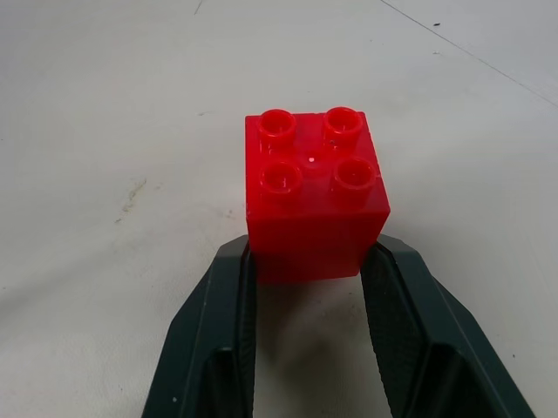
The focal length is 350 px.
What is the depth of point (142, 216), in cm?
11.7
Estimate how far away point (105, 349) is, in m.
0.096
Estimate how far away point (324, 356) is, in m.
0.092
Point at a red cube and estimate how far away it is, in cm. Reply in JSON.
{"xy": [318, 206], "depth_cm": 7.5}
